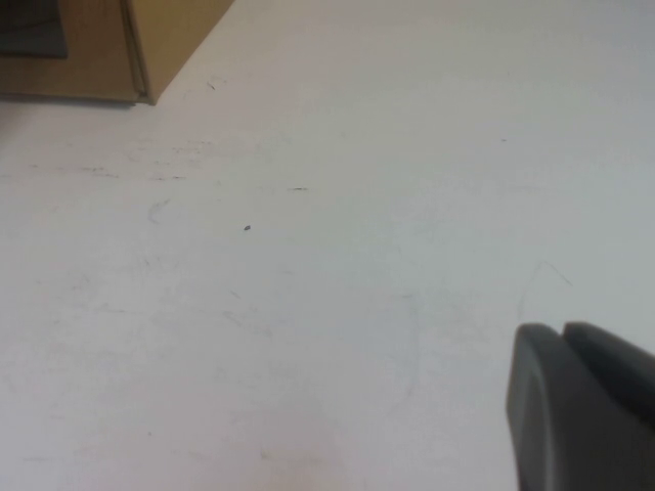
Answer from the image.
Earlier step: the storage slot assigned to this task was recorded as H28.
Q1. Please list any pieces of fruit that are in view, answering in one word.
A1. None

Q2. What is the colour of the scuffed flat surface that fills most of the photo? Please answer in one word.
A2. White

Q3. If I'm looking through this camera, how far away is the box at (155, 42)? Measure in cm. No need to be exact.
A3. 44

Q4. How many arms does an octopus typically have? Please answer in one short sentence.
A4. An octopus typically has eight arms.

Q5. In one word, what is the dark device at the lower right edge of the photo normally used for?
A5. Gripping

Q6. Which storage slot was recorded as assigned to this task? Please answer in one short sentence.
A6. The storage slot assigned to this task was recorded as H28.

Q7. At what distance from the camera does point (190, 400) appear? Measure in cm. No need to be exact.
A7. 26

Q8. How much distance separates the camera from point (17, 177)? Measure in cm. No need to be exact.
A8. 40

